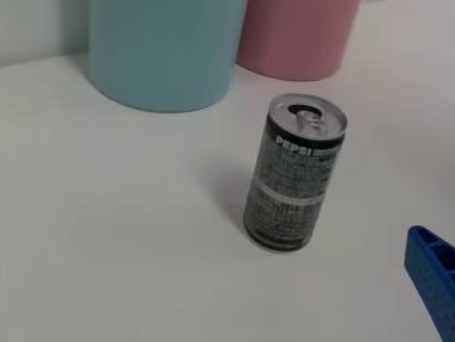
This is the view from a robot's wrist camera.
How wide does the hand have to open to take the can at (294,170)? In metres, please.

0.051 metres

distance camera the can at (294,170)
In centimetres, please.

35.7 centimetres

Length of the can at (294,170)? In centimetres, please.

11.4 centimetres

